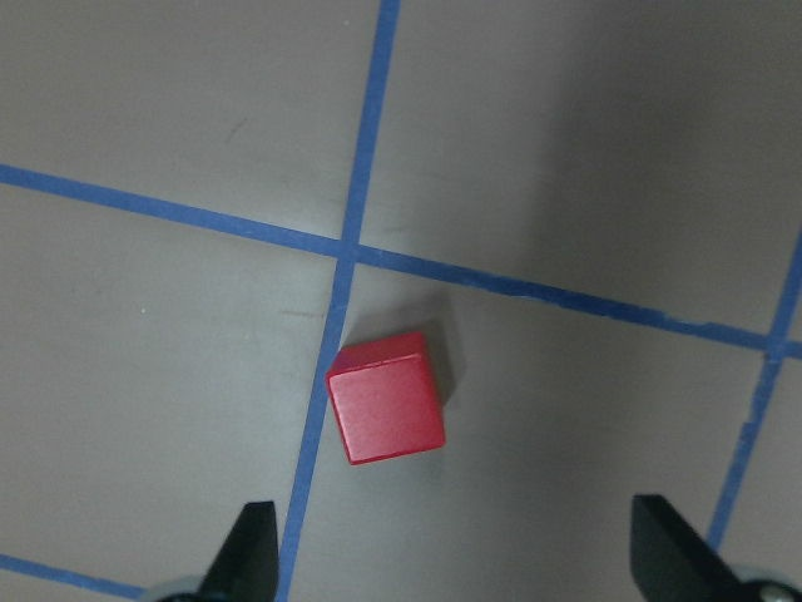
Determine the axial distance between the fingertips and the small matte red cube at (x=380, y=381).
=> The small matte red cube at (x=380, y=381) is 11.9 cm ahead.
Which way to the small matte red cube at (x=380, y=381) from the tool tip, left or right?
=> Looks like left.
